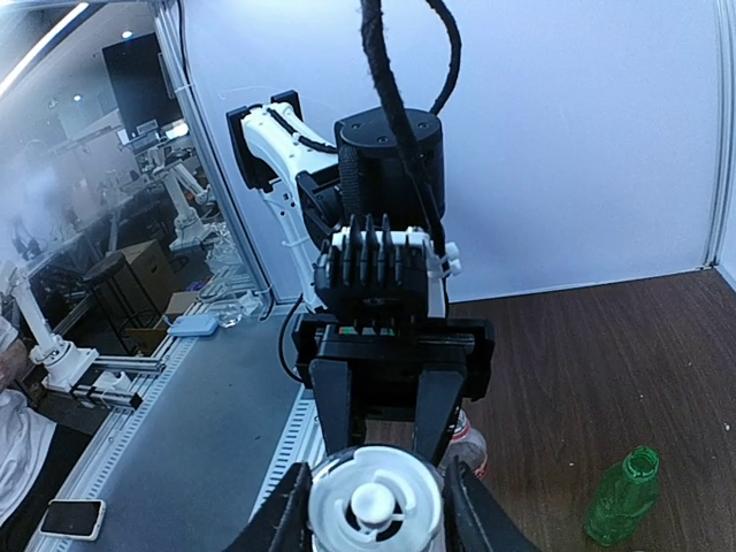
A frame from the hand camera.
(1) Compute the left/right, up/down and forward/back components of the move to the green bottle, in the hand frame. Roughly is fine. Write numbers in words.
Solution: Right by twenty-two centimetres; down by nineteen centimetres; forward by nine centimetres.
